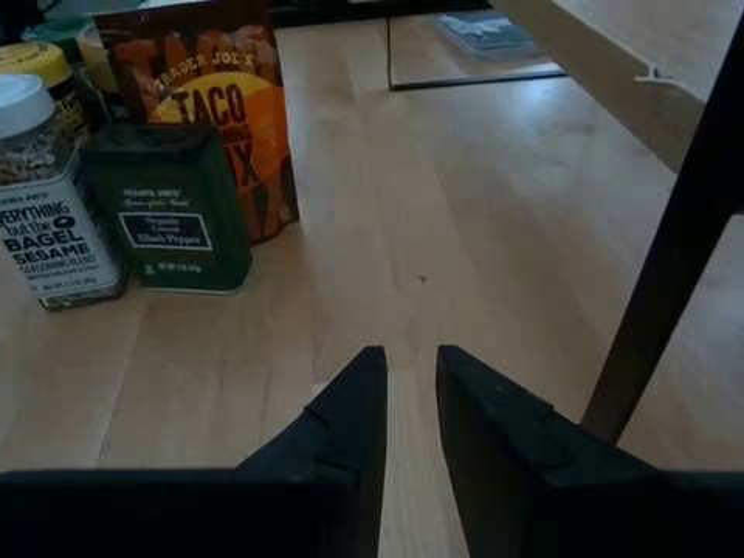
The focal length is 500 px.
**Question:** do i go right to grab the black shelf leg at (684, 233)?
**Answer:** Yes.

